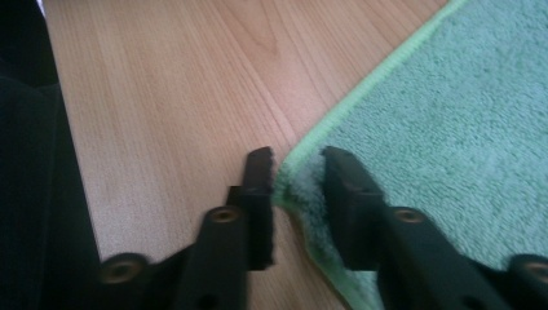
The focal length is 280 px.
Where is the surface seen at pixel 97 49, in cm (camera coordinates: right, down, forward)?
(-8.8, -5.3, 14.0)

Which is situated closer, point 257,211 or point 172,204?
point 257,211

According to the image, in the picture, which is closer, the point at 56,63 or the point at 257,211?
the point at 257,211

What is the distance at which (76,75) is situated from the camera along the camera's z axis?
0.441ft

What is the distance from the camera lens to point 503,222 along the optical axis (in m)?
0.109

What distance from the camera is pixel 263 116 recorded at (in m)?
0.126

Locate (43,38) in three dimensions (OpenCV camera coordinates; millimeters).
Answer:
(-126, -64, 153)

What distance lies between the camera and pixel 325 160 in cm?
9.4

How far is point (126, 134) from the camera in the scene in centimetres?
12.3

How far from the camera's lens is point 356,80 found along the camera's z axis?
13.2cm

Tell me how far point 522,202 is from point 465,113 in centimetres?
4.2

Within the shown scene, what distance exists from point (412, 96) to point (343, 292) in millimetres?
93

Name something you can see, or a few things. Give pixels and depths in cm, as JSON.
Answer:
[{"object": "green towel", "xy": [454, 129], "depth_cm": 12.3}]

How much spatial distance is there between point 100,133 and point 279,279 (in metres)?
0.099

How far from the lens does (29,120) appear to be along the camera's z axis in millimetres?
139

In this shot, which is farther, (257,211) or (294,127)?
(294,127)

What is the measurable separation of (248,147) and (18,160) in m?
0.108

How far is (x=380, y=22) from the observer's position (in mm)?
145
